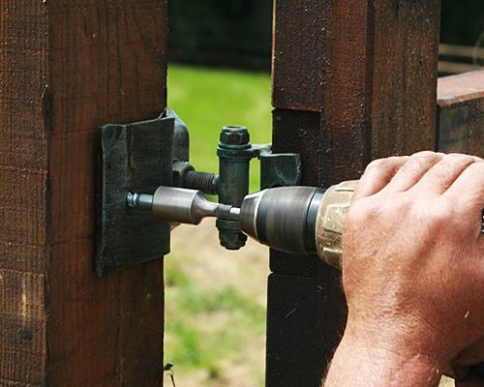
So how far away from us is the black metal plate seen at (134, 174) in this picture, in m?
1.402 m

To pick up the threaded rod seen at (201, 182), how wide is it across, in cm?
1.6 cm

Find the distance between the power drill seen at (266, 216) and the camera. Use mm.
1321 mm

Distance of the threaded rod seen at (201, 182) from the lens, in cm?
144.7 cm

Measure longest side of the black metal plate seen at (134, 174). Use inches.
4.9 in

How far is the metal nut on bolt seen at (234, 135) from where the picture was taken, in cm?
144.4 cm

